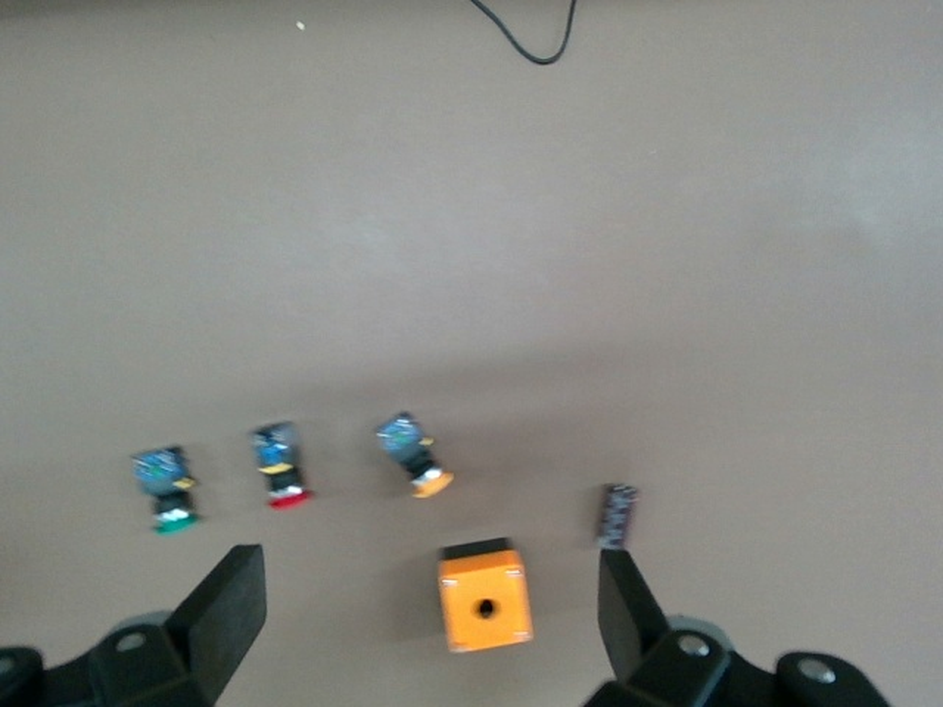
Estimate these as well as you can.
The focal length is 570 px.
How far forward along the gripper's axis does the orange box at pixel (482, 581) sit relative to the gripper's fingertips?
34.6 cm
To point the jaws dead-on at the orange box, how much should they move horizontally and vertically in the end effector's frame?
Right 2.1 cm and down 19.1 cm
